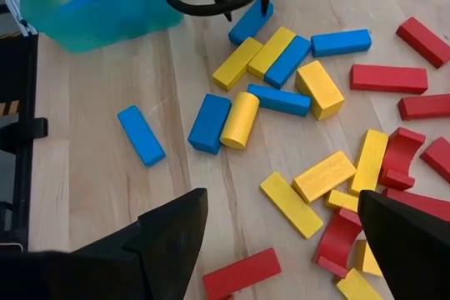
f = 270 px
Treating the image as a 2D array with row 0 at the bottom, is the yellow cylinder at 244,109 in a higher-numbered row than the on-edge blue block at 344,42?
no
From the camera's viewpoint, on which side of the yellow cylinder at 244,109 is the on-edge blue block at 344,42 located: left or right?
right
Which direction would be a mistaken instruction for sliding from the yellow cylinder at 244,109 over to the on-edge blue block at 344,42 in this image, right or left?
left
